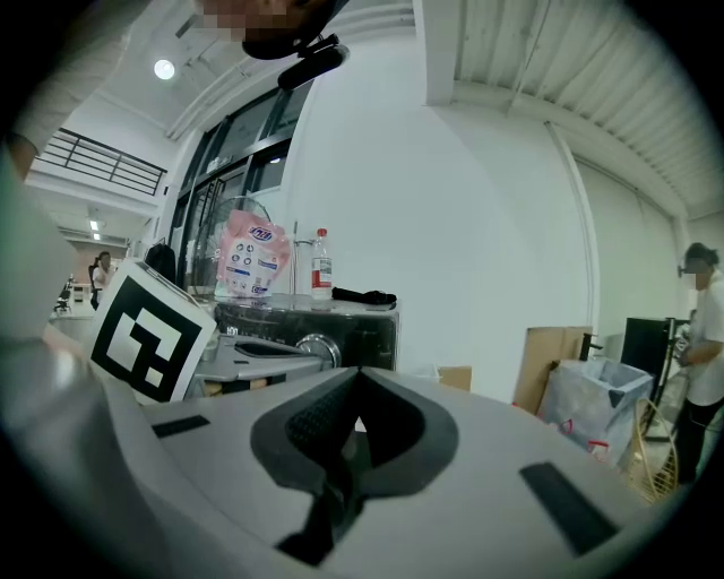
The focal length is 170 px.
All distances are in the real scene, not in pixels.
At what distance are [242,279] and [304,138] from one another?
1.453 meters

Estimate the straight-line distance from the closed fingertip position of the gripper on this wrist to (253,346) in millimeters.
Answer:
114

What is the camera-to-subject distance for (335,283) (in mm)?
1038

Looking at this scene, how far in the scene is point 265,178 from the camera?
174.9cm

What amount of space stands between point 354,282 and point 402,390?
0.935 meters

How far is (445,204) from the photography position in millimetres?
882

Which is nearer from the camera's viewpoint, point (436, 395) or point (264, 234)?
point (436, 395)

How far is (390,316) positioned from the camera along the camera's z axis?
0.216m

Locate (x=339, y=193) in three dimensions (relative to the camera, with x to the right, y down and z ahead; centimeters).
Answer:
(-14.6, -61.5, 104.3)

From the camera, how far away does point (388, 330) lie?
212 millimetres

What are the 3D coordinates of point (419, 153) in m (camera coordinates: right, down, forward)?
(0.372, -0.875, 0.919)

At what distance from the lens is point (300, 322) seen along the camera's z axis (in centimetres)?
22.7

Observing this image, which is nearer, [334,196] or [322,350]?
[322,350]

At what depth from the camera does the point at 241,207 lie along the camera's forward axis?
1.677 m

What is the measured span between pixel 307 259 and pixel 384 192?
644mm

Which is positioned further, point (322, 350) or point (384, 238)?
point (384, 238)

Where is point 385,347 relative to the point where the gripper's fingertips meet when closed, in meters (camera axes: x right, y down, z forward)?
(0.037, 0.025, 0.105)

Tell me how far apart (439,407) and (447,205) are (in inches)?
42.37

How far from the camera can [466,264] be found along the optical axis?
850mm

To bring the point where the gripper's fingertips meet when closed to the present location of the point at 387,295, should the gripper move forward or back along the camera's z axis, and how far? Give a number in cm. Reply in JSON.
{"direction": "forward", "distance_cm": 33.7}

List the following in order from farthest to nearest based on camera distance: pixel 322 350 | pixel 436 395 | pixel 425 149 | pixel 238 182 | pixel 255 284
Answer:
1. pixel 238 182
2. pixel 425 149
3. pixel 255 284
4. pixel 322 350
5. pixel 436 395

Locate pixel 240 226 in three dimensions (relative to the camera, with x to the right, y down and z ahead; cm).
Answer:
(-35.2, -17.5, 42.0)

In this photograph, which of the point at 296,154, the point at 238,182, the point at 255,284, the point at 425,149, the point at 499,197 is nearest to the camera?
the point at 255,284

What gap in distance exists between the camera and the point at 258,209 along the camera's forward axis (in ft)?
5.421

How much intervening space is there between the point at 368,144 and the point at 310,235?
77.9cm

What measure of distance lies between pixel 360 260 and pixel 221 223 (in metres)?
2.117

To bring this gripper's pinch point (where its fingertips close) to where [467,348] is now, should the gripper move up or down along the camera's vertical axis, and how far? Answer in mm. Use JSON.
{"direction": "down", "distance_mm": 291}
